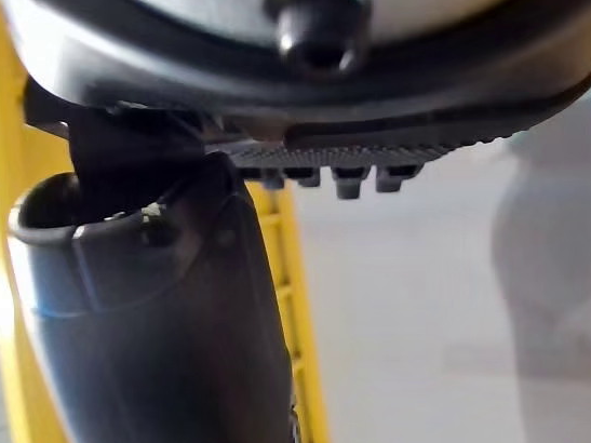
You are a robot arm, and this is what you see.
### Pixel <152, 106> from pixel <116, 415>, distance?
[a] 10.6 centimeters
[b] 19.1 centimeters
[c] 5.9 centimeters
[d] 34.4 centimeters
c

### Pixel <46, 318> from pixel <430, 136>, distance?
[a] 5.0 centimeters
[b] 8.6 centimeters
b

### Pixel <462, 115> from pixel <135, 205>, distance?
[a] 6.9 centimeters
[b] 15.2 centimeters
a

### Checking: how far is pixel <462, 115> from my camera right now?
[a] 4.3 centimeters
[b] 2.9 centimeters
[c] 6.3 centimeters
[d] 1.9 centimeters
c

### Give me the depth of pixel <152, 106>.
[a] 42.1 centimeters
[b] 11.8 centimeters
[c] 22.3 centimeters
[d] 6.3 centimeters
d

